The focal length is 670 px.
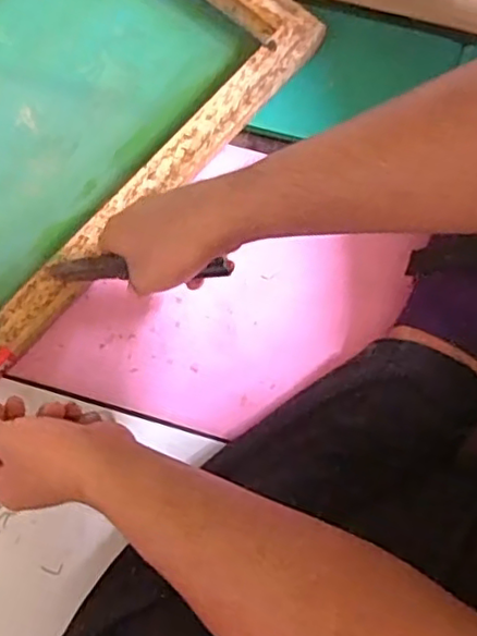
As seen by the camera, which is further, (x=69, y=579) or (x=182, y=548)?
(x=69, y=579)

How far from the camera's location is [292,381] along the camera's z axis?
0.605 meters

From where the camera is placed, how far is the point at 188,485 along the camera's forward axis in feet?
1.392

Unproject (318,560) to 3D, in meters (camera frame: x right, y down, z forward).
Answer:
(0.039, 0.129, 0.380)

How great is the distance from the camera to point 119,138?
2.066ft

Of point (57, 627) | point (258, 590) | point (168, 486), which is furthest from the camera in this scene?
point (57, 627)

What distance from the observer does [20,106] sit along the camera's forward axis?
61.4 centimetres

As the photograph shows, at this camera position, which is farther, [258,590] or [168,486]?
[168,486]

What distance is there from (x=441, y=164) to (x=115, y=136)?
349 mm

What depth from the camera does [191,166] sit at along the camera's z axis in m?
0.594

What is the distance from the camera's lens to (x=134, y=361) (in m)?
0.584

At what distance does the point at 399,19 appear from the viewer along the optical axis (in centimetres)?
69.3

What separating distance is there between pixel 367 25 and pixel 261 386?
1.224 feet

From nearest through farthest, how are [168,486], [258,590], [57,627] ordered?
1. [258,590]
2. [168,486]
3. [57,627]

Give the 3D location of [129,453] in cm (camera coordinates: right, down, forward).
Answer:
(-7.5, 8.9, 44.1)

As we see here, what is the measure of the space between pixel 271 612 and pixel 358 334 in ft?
0.991

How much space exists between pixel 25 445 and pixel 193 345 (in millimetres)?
195

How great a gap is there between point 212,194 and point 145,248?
0.202 ft

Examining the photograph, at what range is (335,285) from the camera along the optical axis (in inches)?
24.47

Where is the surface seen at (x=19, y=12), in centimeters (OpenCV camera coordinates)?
(-21.9, -30.6, 62.7)

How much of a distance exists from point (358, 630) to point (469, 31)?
0.587 metres

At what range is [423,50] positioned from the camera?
0.690 metres
